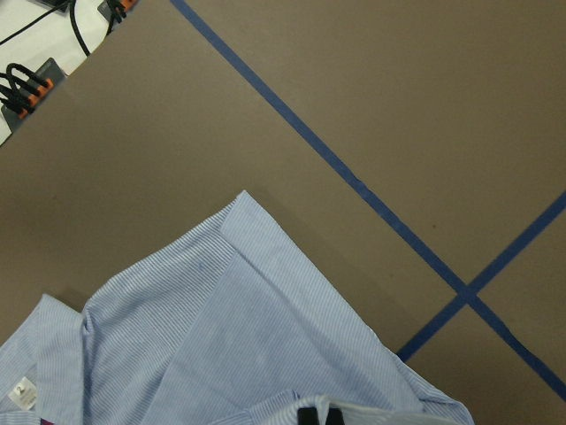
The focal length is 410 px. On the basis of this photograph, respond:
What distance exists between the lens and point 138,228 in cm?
38.0

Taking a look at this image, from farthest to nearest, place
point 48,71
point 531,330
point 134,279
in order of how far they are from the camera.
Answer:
point 48,71
point 134,279
point 531,330

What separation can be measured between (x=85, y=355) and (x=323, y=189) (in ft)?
0.862

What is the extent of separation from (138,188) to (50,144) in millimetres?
103

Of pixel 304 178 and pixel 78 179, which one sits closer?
pixel 304 178

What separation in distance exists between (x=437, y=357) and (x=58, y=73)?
0.515 m

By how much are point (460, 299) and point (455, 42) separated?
0.221 metres

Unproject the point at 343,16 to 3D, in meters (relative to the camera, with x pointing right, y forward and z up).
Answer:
(0.054, 0.374, 0.178)

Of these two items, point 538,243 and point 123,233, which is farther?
point 123,233

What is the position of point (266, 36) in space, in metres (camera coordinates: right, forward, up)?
(-0.016, 0.382, 0.163)

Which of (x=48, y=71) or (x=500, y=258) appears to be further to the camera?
(x=48, y=71)

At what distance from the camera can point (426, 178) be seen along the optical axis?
35.0cm

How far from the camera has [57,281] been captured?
1.261ft

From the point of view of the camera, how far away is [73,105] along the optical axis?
0.401 metres

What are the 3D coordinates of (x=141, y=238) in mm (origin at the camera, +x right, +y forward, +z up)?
(-131, 378, -25)

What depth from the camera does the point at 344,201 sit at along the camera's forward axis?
0.358 metres

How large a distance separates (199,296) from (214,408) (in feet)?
0.309

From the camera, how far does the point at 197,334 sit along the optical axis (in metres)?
0.356

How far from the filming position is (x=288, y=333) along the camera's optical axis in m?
0.331

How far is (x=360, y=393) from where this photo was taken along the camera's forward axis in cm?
33.5

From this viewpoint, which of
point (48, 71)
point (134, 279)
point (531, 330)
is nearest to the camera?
point (531, 330)

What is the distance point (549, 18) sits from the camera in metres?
0.349

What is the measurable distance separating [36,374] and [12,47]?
42.0 cm
